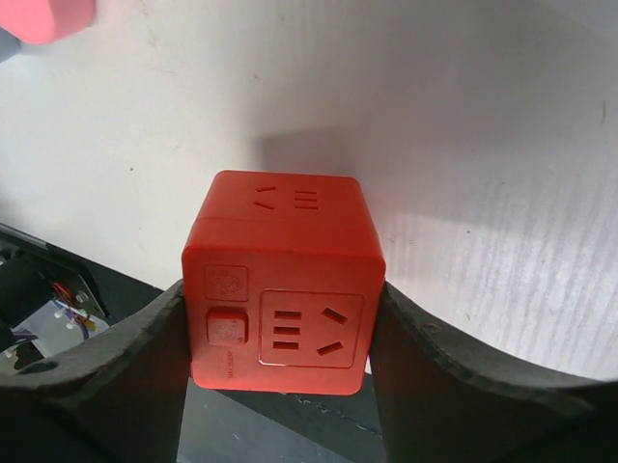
1. Does point (x=118, y=127) or point (x=132, y=396) sit farther from the camera? Tell me briefly.
For point (x=118, y=127) versus point (x=132, y=396), the deeper object is point (x=118, y=127).
2. Does point (x=195, y=94) or point (x=320, y=219) sit farther from the camera? Tell me briefly.
For point (x=195, y=94) versus point (x=320, y=219), the deeper object is point (x=195, y=94).
3. Does point (x=359, y=428) or point (x=180, y=113) sit farther from the camera? Tell me briefly.
For point (x=359, y=428) versus point (x=180, y=113), the deeper object is point (x=359, y=428).
4. Any idea how far point (x=417, y=298) is from point (x=132, y=396) in millimeters? Tell me briefly.
Between point (x=417, y=298) and point (x=132, y=396), the distance is 144 mm.
5. Work out how far point (x=417, y=298) is from the camera's viewpoint. Use millimeters. Tell me briefly.
Along the camera's viewing axis, point (x=417, y=298) is 199 mm out.
